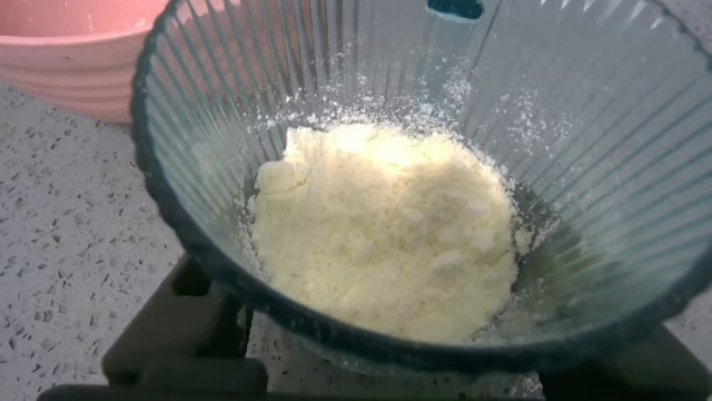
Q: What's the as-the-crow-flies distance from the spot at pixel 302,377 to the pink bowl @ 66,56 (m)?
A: Around 0.126 m
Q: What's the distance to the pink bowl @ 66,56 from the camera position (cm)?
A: Around 10.4 cm
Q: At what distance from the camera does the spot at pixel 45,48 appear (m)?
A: Around 0.101 m
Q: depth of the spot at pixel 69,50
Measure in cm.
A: Around 10.2 cm
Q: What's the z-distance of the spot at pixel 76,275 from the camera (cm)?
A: Around 14.2 cm
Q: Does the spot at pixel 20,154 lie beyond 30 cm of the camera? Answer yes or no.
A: No
